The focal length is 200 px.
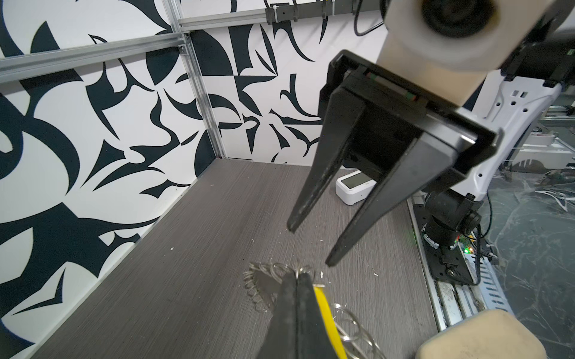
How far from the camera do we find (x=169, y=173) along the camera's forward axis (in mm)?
672

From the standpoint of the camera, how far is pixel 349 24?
0.545m

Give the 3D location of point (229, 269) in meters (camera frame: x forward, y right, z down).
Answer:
(0.463, -0.151, 0.213)

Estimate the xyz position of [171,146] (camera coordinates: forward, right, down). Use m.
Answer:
(0.670, -0.414, -0.078)

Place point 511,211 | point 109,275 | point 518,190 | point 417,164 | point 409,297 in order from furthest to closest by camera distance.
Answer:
point 518,190 > point 511,211 > point 109,275 > point 409,297 > point 417,164

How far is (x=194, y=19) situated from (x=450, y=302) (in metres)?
0.927

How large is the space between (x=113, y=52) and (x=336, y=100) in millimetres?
612

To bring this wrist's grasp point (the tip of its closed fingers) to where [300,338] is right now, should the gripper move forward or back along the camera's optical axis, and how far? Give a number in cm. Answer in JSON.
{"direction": "back", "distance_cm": 3.5}

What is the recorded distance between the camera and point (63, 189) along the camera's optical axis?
1.389 ft

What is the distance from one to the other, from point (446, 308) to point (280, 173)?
1.798 ft

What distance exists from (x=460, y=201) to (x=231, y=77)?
72.9 cm

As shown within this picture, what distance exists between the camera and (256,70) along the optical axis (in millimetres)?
674

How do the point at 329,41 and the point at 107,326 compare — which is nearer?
the point at 107,326

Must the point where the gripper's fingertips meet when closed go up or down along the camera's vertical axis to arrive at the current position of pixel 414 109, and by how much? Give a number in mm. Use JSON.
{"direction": "up", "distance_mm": 82}

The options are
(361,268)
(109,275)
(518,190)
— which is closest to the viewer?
(361,268)

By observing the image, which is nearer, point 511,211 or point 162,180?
point 511,211

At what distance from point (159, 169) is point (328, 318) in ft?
2.341

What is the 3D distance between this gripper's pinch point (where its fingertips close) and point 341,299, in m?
0.367

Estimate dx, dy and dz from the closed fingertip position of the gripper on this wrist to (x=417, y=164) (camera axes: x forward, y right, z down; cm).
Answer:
(0.6, 6.2, -5.4)

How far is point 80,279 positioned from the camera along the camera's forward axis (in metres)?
0.457

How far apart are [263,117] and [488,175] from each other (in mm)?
651

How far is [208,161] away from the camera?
2.797ft

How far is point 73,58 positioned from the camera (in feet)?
1.313

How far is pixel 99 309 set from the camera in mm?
419

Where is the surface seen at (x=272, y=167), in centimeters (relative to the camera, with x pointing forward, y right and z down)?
(76.9, -8.4, -1.4)

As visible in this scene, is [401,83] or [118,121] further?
[118,121]

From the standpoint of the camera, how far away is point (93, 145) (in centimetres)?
46.9
